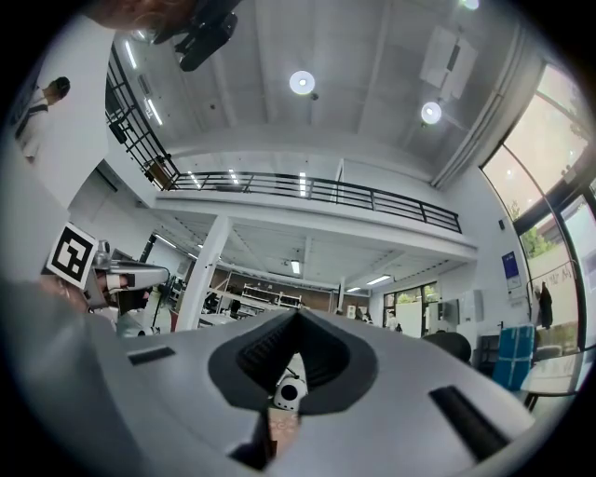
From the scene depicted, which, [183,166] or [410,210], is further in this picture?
[183,166]

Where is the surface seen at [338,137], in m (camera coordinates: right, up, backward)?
(1.157, 3.198, -3.705)

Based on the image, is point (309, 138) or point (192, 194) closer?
point (192, 194)

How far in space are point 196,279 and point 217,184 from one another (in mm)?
2325

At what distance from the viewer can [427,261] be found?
3.110 meters

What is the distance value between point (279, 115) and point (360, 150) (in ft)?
9.868

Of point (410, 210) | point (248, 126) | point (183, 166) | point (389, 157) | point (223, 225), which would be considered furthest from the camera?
point (183, 166)

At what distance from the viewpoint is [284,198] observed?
92.52 inches

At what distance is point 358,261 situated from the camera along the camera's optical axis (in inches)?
149.22

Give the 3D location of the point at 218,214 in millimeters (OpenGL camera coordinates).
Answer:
(-1504, 472, -2321)

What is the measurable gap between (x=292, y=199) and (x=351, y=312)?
6.862 meters

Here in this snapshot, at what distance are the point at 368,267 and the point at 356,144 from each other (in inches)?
148.02

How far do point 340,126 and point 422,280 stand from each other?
230.53 inches

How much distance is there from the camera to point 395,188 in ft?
10.378

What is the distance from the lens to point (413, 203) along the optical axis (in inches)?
114.86

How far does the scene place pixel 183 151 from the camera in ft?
12.316

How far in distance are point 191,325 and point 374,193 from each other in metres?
4.396

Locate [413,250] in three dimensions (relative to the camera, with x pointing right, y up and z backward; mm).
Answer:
(2062, -174, -2192)

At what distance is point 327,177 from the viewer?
5.647m

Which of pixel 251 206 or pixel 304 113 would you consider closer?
pixel 251 206

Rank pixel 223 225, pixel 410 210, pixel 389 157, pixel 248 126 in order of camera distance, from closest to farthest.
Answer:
pixel 223 225 → pixel 410 210 → pixel 389 157 → pixel 248 126

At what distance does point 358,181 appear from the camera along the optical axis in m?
3.230

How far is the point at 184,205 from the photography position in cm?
245.3
